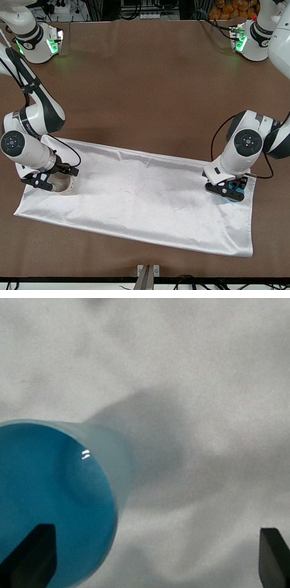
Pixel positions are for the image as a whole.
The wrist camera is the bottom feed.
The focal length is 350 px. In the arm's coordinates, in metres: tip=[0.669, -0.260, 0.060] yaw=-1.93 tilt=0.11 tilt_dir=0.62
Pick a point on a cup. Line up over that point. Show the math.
Cup: pixel (26, 502)
Going straight down, the gripper lands at: (171, 507)
Gap right in the image ~ -0.076 m
Gap up in the image ~ 0.013 m
Image right, in the arm's axes = (cos(yaw), sin(yaw)) = (cos(-1.93), sin(-1.93)) = (-0.352, -0.936)
Image up, in the arm's axes = (-sin(yaw), cos(yaw)) = (0.936, -0.352)
Move = gap right * image right + gap up * image up = -0.076 * (-0.352, -0.936) + 0.013 * (0.936, -0.352) = (0.039, 0.067) m
Target = tip + move = (0.669, -0.260) + (0.039, 0.067) = (0.708, -0.193) m
Length of the move = sqrt(0.039**2 + 0.067**2) = 0.078 m
Lined up to begin with (within 0.02 m)? 0.078 >= 0.02, so no
